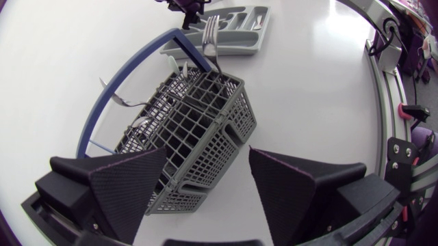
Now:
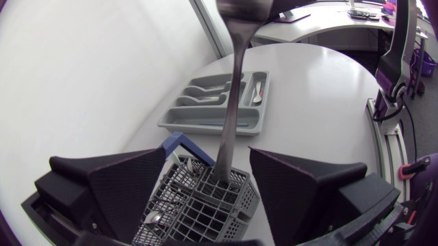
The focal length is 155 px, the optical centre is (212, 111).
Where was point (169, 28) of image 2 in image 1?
out of view
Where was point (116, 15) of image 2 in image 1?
out of view
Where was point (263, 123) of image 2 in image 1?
[262, 43]
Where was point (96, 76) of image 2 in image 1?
[99, 16]
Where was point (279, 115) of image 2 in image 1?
[278, 40]
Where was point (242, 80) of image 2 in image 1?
[243, 12]
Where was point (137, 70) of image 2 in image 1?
[140, 8]
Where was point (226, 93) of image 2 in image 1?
[228, 21]
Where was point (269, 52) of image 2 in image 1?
out of view
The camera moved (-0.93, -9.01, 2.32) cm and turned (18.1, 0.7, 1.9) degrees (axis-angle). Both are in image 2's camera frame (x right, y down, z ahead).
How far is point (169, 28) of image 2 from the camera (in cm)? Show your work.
Same point in image 1: out of view, so can't triangulate
Depth by eye ≈ 85.7 cm
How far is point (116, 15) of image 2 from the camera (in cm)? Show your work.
Same point in image 1: out of view, so can't triangulate
Depth by eye ≈ 55.9 cm
